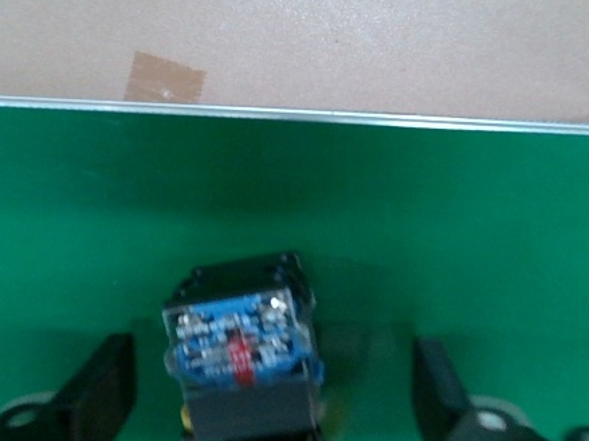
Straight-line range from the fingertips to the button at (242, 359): 1.7 in.
